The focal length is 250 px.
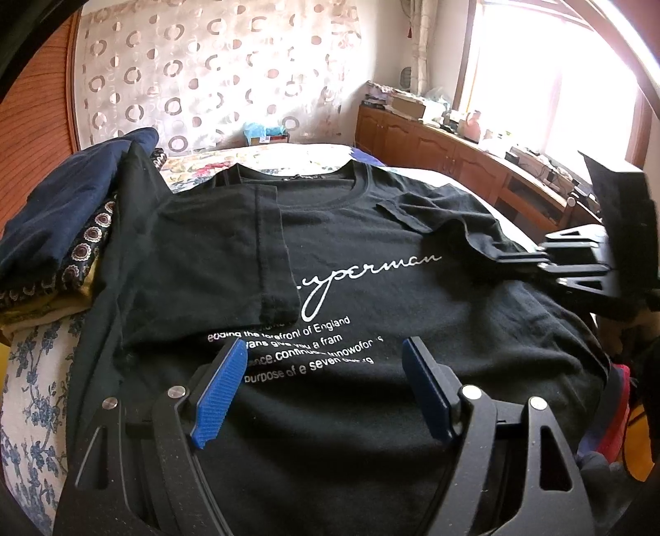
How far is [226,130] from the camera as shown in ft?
5.264

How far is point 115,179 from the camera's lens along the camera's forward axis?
0.517 feet

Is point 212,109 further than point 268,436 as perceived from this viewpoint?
Yes

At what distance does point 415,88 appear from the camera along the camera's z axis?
1592 millimetres

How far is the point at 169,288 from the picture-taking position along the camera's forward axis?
152 mm

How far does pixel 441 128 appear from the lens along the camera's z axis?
56.32 inches

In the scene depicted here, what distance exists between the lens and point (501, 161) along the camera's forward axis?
1055 mm

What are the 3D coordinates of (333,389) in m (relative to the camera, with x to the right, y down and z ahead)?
(0.006, 0.058, 0.124)

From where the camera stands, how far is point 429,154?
145.4 centimetres

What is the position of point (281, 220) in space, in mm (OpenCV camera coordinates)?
(-38, -53, 230)

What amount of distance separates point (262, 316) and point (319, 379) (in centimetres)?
5.2

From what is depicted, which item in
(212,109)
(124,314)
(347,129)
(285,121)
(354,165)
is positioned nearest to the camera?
(124,314)

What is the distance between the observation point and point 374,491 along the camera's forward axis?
0.285 ft

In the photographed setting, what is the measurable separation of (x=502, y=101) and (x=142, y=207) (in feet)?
7.004

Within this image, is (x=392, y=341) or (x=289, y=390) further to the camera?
(x=392, y=341)

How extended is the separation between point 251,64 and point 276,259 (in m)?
1.962

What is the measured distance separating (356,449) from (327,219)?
200 mm

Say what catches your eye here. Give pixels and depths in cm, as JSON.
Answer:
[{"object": "black T-shirt", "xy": [371, 256], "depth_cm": 21.5}, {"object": "wooden cabinet", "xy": [449, 151], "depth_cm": 130.5}]
